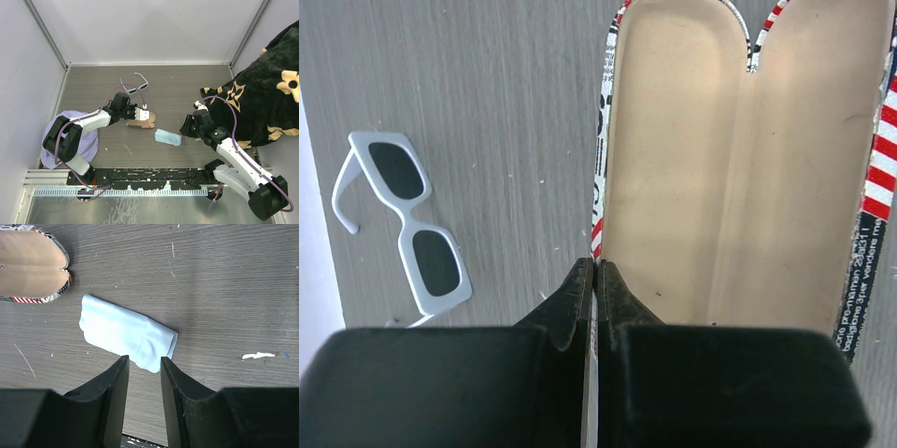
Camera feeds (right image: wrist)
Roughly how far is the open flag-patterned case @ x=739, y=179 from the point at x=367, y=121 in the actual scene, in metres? About 0.323 metres apart.
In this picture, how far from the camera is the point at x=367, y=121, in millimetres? About 324 millimetres.
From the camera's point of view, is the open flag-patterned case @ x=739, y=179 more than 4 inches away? yes
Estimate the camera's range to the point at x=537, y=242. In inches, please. 9.5 inches.
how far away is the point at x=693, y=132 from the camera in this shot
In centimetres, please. 16.0 centimetres, roughly.
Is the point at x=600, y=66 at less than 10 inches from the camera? yes
